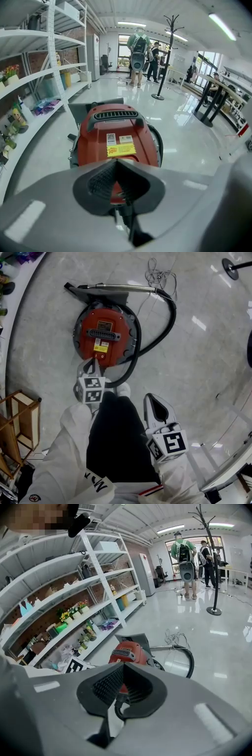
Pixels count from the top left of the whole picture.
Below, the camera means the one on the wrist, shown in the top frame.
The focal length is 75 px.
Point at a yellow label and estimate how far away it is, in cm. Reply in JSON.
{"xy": [120, 150], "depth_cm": 15.2}
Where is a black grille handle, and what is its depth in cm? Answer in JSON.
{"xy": [115, 115], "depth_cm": 16.2}
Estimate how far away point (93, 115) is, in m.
0.158
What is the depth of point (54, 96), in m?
0.935
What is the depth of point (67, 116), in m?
0.878
